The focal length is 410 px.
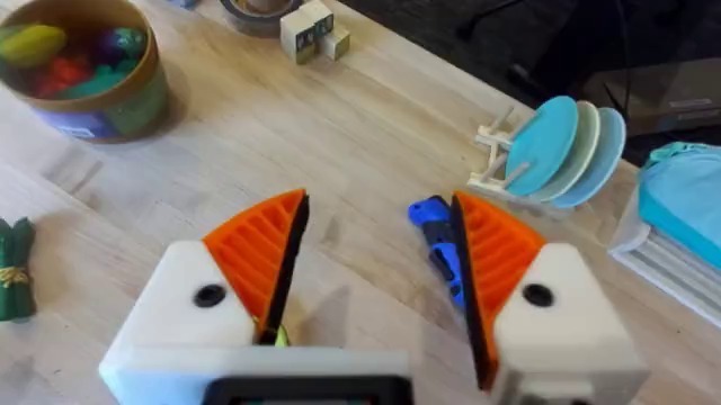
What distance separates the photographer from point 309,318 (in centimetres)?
41.3

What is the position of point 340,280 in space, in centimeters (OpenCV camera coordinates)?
(-2.6, 8.8, 43.1)

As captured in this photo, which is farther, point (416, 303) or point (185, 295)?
point (416, 303)

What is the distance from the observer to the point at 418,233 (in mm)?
461

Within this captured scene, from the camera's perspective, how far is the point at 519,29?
175.5cm

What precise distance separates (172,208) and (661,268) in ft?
1.76

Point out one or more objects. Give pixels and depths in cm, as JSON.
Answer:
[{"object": "rack", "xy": [563, 142], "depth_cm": 40.2}, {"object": "bucket", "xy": [78, 62], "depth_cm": 42.1}, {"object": "blue screwdriver", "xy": [437, 243], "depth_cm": 42.2}]

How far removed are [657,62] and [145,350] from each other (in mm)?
2175

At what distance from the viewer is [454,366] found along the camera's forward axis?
409mm

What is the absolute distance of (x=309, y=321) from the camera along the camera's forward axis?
0.41 m

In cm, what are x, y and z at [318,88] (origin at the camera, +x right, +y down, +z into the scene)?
(-6.1, -13.8, 52.5)

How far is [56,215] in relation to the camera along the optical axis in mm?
427

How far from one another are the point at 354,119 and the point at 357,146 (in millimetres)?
38

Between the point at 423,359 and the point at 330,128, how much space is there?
0.921ft

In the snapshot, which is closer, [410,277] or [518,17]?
[410,277]

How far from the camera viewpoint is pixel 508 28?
1751 millimetres

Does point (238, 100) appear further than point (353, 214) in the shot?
Yes

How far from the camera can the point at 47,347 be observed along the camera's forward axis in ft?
1.24
